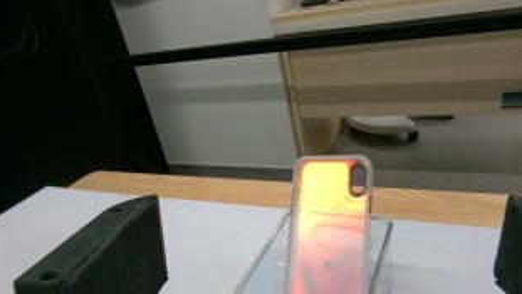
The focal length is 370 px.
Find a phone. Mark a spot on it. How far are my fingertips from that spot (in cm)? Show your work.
Where the fingertips would meet: at (325, 206), depth ≈ 11.2 cm
Phone: at (333, 177), depth ≈ 33.3 cm
Ahead = object depth - fingertip depth = 33.3 - 11.2 = 22.1 cm
Right of the fingertips ≈ 2.5 cm
Down from the fingertips ≈ -1.4 cm
Straight-line distance = √(ahead² + right² + down²) = √(22.1² + 2.5² + (-1.4)²) = 22.3 cm
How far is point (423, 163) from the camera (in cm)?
172.4
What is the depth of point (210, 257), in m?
0.423
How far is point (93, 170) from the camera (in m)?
1.648
